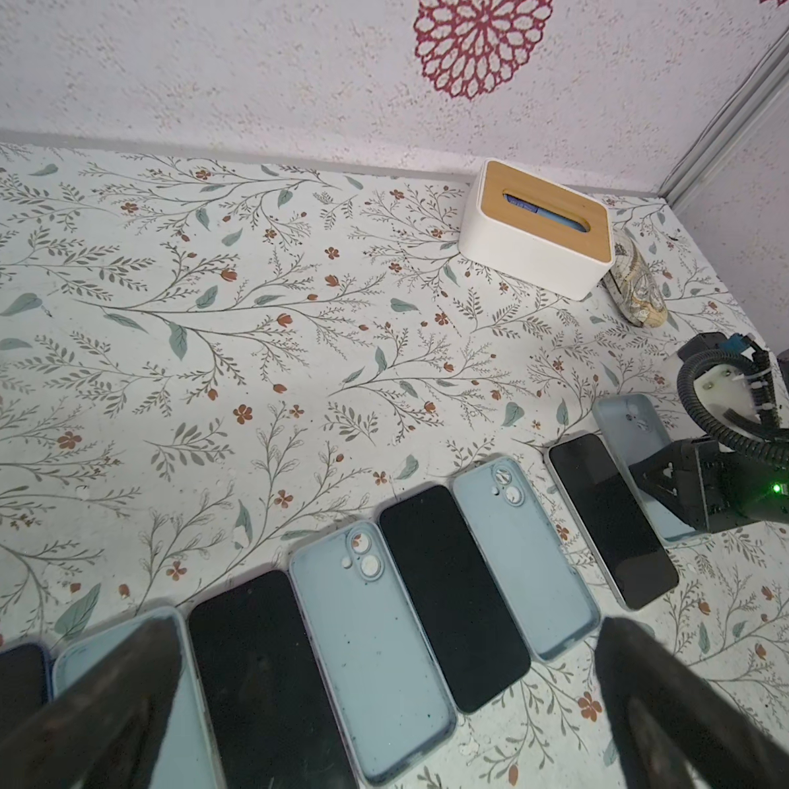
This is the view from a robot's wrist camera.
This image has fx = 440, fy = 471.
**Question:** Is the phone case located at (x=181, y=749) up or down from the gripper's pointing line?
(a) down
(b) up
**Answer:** a

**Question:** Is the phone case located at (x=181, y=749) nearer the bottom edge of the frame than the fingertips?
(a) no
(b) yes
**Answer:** b

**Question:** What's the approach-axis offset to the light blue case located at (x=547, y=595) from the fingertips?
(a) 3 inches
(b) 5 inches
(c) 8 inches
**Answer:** c

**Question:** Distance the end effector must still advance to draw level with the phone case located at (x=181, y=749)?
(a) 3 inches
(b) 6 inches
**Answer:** a

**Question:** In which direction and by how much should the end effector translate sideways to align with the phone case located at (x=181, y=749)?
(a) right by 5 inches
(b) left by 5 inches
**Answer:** b

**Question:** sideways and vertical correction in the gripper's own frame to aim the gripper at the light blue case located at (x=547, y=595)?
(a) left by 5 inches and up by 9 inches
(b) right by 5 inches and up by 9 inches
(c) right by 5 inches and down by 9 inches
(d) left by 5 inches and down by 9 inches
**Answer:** c

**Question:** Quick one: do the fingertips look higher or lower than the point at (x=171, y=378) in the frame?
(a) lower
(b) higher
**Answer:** a

